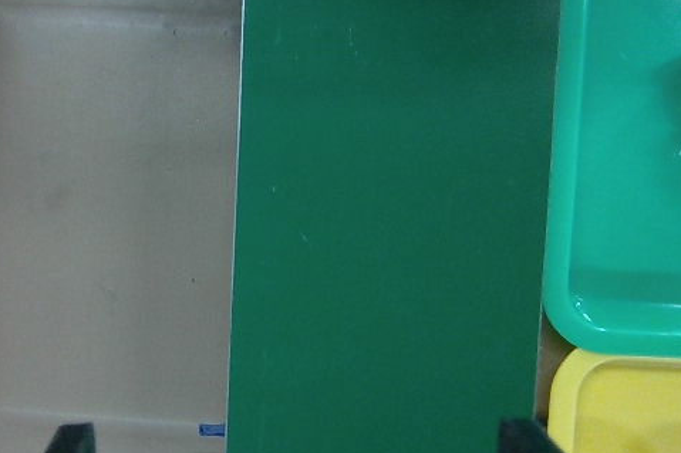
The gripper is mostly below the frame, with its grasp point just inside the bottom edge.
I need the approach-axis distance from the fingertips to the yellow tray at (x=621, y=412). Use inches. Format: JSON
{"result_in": 8.5}
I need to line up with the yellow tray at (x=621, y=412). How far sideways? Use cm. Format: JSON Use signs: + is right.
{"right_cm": 20.8}
